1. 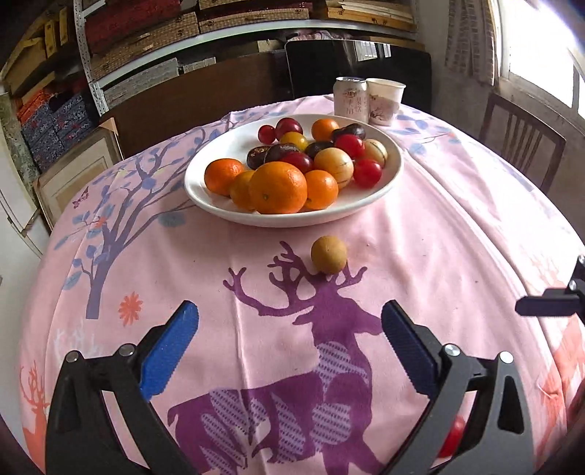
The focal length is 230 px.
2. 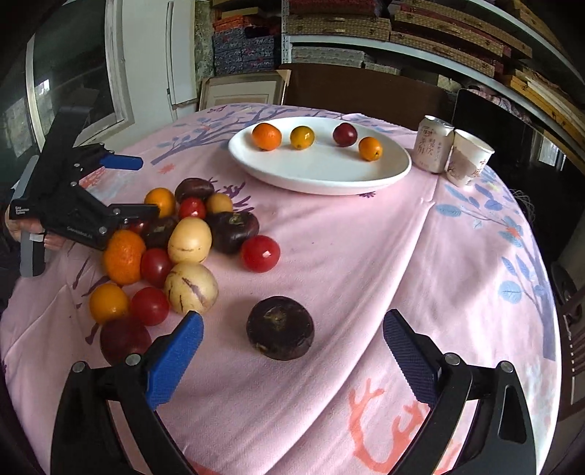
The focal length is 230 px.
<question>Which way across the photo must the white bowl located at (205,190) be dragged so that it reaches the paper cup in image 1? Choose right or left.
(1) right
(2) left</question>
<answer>1</answer>
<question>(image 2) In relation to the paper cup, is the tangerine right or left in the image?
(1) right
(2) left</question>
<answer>2</answer>
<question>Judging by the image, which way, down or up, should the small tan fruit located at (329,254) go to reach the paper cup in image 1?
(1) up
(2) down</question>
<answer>1</answer>
